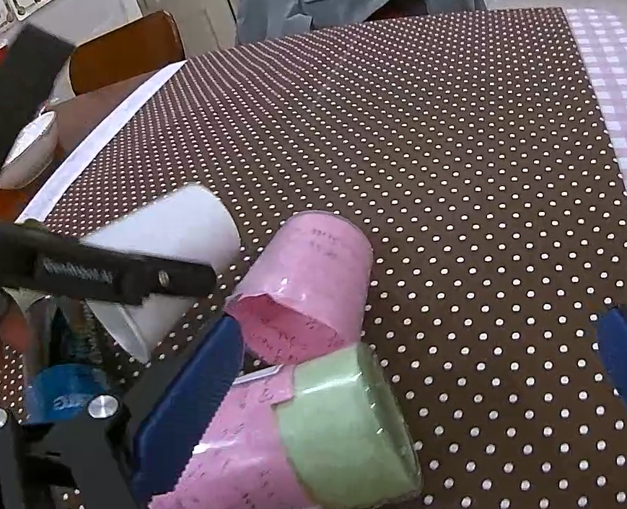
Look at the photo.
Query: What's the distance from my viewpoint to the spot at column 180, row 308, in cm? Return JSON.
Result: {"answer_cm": 21.9}
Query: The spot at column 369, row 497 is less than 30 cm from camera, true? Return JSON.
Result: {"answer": true}
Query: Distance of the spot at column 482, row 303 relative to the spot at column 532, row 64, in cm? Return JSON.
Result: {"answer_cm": 27.2}
